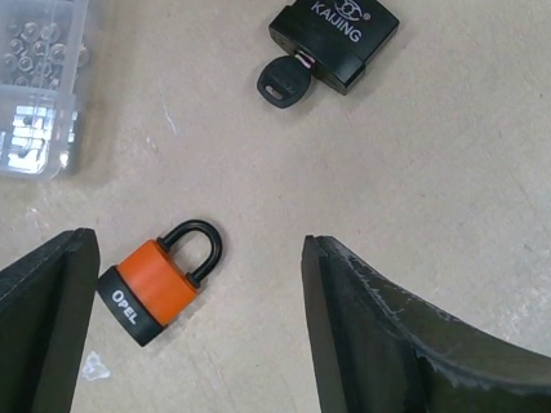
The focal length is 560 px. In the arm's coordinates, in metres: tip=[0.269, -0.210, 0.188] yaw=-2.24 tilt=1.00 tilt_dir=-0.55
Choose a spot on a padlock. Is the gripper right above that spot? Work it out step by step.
Padlock: at (145, 289)
Going straight down, the gripper lands at: (265, 240)
Error right in the image: about -0.064 m
Error up in the image: about -0.027 m
Image right, in the arm's axes = (cos(yaw), sin(yaw)) = (cos(-2.24), sin(-2.24)) = (-0.620, -0.784)
Image up, in the arm's axes = (-sin(yaw), cos(yaw)) = (0.784, -0.620)
Move = error right * image right + error up * image up = -0.064 * (-0.620, -0.784) + (-0.027) * (0.784, -0.620) = (0.019, 0.067) m
New position = tip + move = (0.269, -0.210) + (0.019, 0.067) = (0.288, -0.143) m
Length of the move = sqrt(0.019^2 + 0.067^2) = 0.070 m
Lined up (within 0.02 m)? 0.070 >= 0.02, so no
